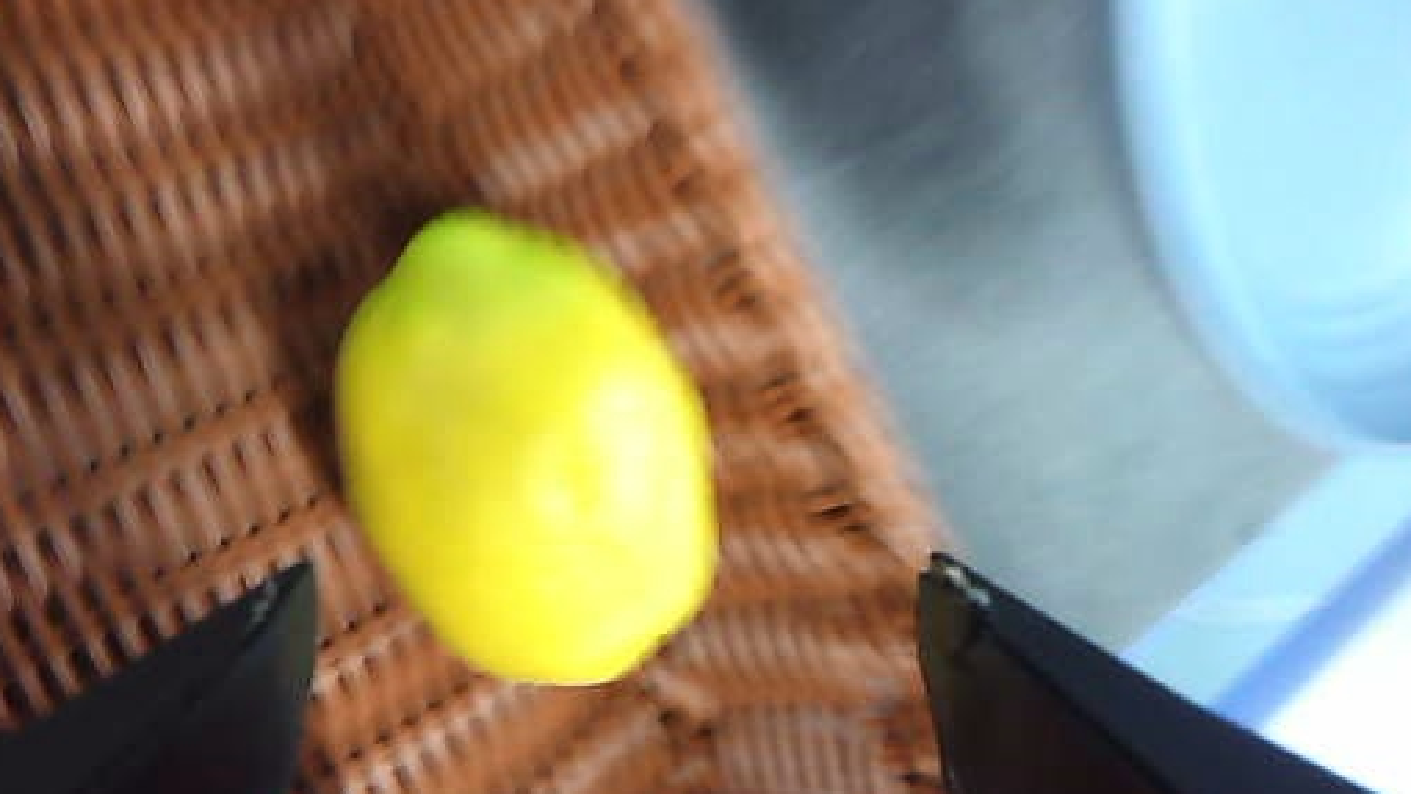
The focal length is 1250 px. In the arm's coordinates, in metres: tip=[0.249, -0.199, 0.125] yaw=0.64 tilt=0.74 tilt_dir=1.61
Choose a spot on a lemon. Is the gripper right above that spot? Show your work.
Lemon: pixel (524, 449)
Where the gripper would land: (430, 613)
Offset right in the picture ≈ 0.007 m
Offset up in the picture ≈ 0.023 m
Picture right, in the arm's axes = (cos(yaw), sin(yaw)) = (cos(0.64), sin(0.64)) = (0.802, 0.597)
Picture up, in the arm's axes = (-sin(yaw), cos(yaw)) = (-0.597, 0.802)
Move = offset right * picture right + offset up * picture up = 0.007 * (0.802, 0.597) + 0.023 * (-0.597, 0.802) = (-0.008, 0.023) m
Target = tip + move = (0.249, -0.199) + (-0.008, 0.023) = (0.241, -0.176) m
Length of the move = sqrt((-0.008)^2 + 0.023^2) = 0.024 m
Lined up (within 0.02 m)? 0.024 >= 0.02, so no
